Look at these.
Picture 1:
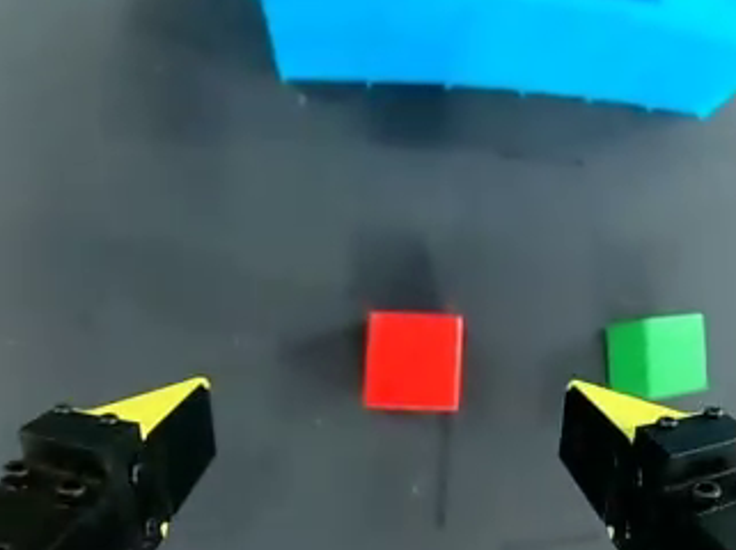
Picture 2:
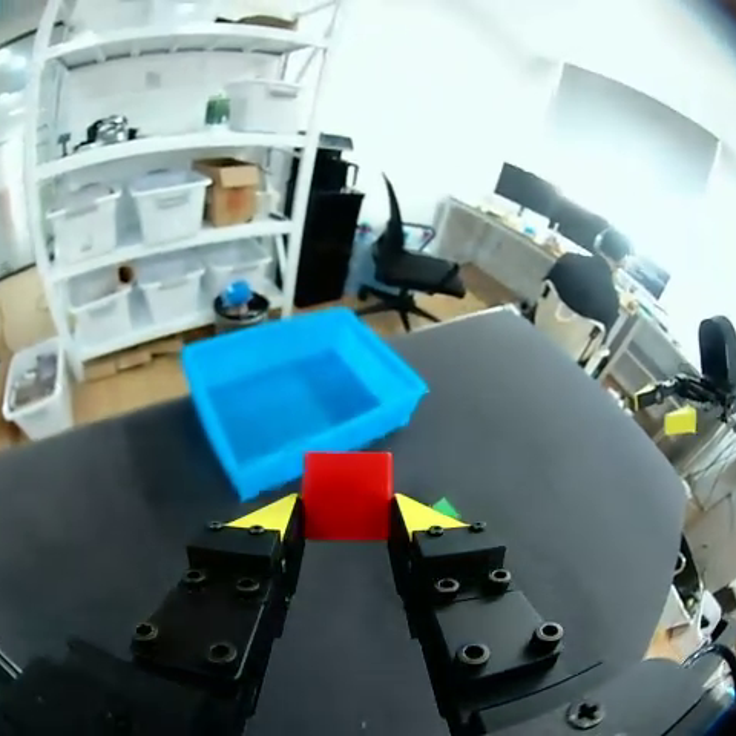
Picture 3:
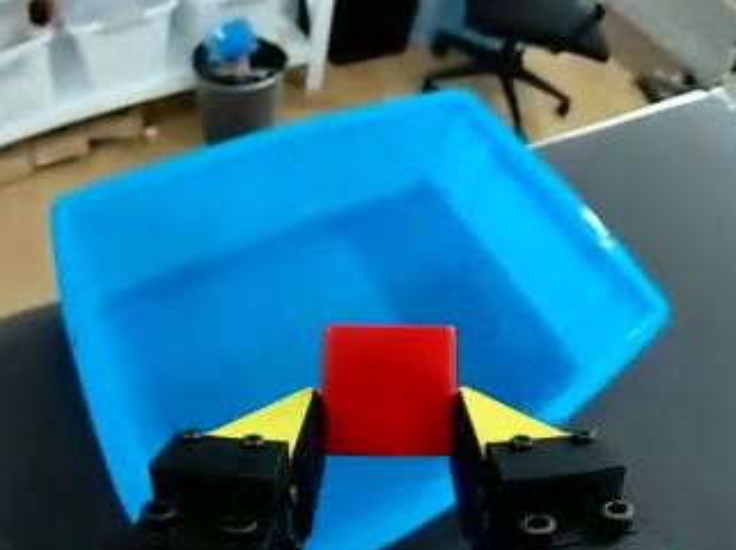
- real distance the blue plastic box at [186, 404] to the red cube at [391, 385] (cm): 13.3
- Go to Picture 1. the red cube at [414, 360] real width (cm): 3.1
